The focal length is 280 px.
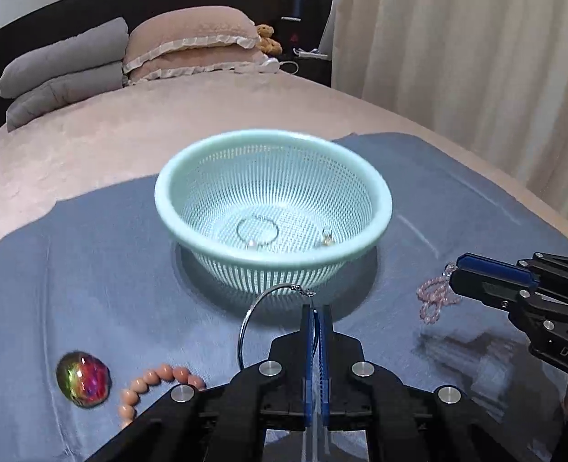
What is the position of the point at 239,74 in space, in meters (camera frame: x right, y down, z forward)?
(-0.197, -0.651, 1.025)

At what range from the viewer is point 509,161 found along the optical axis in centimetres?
81.3

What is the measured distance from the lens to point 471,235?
0.322 metres

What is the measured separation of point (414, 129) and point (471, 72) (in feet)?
1.862

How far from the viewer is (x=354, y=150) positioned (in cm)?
47.1

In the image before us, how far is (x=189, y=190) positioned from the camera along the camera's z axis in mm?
261

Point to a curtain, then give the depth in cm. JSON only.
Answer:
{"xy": [497, 61], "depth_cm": 69.9}

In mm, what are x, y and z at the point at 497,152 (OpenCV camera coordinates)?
(839, -334, 850)

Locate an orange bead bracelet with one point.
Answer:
(148, 381)

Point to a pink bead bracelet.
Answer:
(435, 298)

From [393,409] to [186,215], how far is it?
236 mm

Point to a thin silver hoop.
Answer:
[250,311]

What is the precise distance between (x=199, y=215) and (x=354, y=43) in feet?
4.881

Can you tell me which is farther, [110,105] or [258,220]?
[110,105]

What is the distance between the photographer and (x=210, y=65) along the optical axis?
3.572 ft

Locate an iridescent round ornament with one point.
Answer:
(83, 380)

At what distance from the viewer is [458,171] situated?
464mm

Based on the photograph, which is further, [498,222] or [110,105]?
[110,105]

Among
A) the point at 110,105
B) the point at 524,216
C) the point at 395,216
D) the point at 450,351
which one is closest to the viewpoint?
the point at 450,351

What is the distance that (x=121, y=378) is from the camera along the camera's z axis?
0.164m

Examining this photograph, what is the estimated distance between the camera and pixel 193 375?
176mm

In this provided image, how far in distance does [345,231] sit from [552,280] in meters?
0.200

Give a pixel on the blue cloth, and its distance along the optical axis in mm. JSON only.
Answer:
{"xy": [87, 275], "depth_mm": 227}
